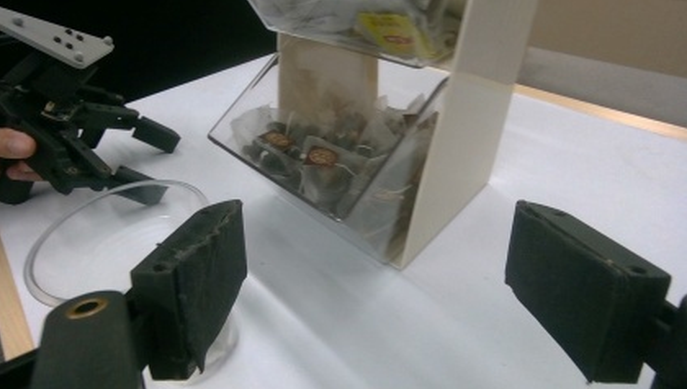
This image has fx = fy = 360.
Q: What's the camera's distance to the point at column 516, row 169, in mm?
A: about 316 millimeters
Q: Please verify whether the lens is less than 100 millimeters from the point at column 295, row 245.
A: no
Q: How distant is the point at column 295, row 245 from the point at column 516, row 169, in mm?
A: about 206 millimeters
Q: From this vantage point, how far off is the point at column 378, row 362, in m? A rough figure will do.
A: about 0.19 meters
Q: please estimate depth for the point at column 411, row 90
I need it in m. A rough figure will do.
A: about 0.25 meters
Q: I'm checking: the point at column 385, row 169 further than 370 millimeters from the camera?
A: no
